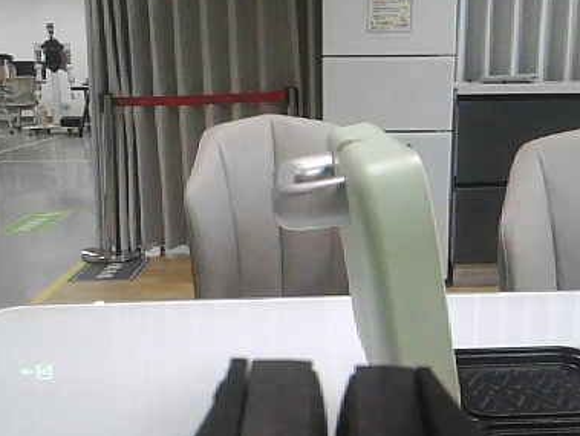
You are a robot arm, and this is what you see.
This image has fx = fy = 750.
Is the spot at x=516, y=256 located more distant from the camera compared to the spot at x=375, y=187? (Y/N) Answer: Y
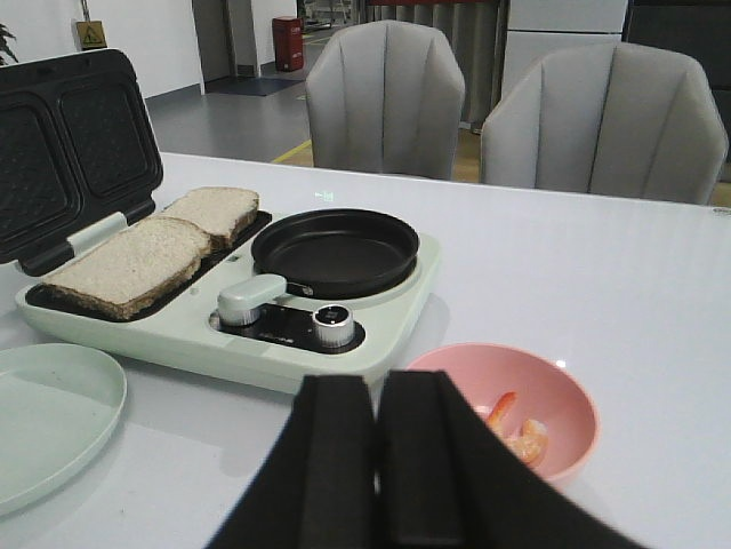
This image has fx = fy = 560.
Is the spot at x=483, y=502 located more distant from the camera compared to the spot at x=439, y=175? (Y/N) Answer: N
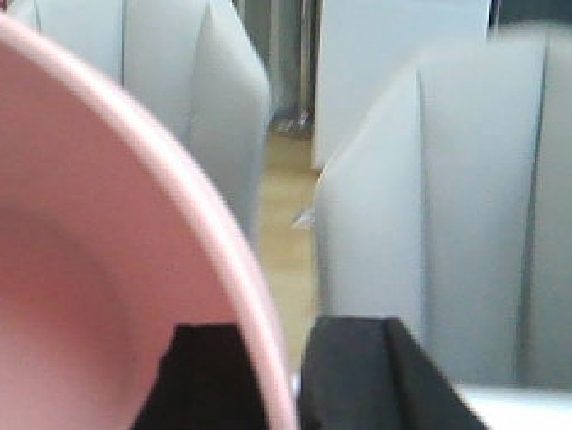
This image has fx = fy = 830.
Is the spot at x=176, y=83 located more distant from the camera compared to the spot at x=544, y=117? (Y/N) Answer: Y
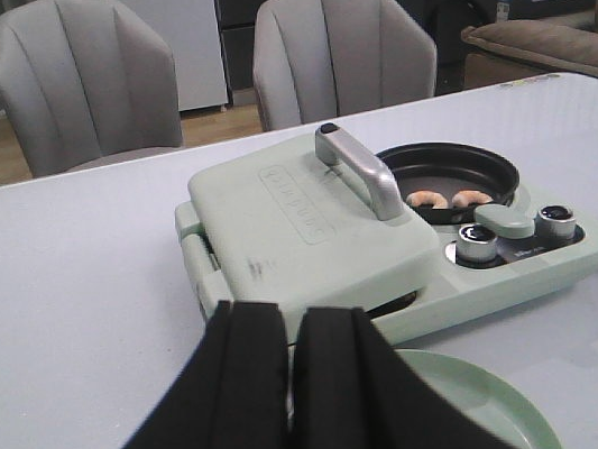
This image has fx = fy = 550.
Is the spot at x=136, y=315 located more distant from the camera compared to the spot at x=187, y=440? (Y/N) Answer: Y
